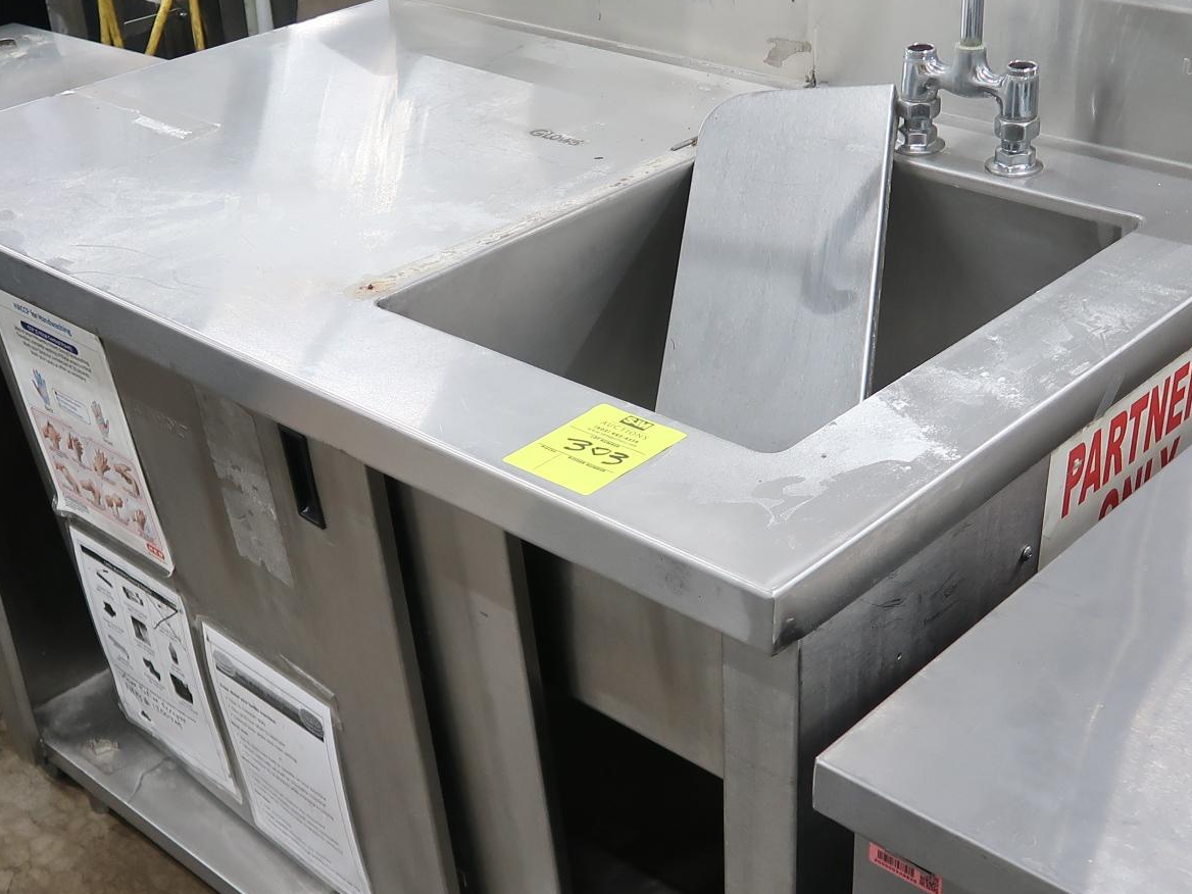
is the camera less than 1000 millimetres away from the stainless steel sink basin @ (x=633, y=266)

Nope

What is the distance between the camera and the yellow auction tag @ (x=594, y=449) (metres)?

1.829 metres

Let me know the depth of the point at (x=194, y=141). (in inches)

93.2 inches

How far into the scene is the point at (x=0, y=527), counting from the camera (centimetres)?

272.4 centimetres

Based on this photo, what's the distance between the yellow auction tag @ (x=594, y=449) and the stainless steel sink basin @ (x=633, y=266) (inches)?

19.8 inches

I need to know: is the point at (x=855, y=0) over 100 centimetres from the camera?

Yep

